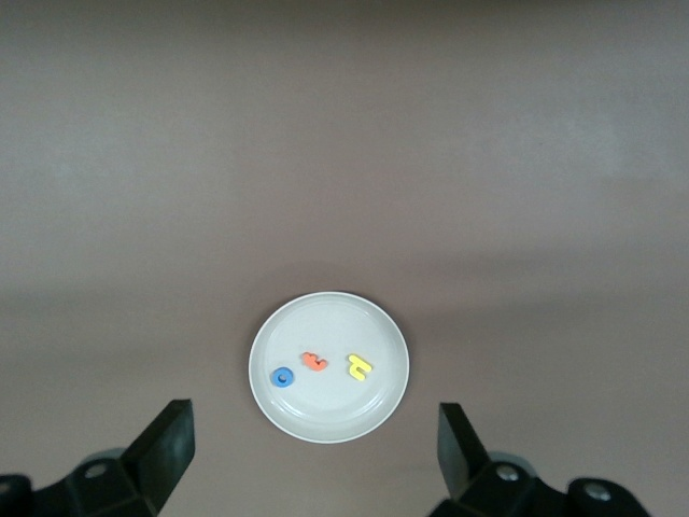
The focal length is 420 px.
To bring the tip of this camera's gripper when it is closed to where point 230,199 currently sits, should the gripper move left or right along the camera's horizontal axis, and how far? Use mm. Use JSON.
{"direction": "left", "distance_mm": 128}

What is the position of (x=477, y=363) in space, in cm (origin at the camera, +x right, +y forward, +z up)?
(17.3, 55.0, -13.7)

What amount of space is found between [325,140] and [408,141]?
0.100 m

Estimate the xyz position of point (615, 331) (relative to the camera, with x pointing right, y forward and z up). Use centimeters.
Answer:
(36.1, 55.6, -9.6)

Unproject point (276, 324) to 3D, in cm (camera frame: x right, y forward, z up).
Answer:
(-8.8, 51.4, -8.0)

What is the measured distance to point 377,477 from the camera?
1.858ft

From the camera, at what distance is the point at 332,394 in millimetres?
541

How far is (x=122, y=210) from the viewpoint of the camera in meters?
0.492

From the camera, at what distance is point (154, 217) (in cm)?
49.6

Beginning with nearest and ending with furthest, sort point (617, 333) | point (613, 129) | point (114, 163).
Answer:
point (114, 163), point (613, 129), point (617, 333)

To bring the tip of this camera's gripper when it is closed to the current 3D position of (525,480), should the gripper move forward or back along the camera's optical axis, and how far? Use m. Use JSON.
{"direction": "back", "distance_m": 0.063}

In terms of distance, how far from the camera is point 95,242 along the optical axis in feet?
1.626

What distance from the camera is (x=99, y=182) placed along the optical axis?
48.5 cm

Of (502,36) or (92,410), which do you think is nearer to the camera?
(502,36)

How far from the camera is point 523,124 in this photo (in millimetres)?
508

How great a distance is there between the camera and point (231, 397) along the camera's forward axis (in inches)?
21.12

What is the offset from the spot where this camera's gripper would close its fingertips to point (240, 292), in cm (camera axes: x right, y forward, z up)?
(-12.1, 35.2, 2.0)

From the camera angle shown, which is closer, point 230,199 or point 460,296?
point 230,199

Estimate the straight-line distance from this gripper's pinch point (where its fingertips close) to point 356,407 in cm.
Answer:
40.2

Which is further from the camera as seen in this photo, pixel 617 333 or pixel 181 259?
pixel 617 333

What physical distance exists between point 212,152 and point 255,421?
0.345m

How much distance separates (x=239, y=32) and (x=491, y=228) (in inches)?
14.93

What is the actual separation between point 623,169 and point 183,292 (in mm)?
574

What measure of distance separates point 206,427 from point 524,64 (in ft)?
1.984

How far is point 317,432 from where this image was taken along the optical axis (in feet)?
1.752

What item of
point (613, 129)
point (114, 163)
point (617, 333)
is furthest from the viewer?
point (617, 333)

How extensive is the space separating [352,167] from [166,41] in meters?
0.254
